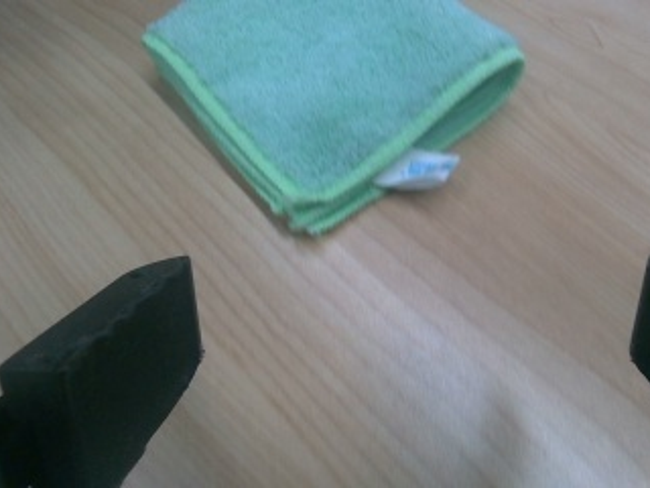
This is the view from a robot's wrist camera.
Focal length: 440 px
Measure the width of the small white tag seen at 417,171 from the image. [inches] Around 0.6 in
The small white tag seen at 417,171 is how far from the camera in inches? Around 6.9 in
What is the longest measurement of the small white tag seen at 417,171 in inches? Around 1.0 in
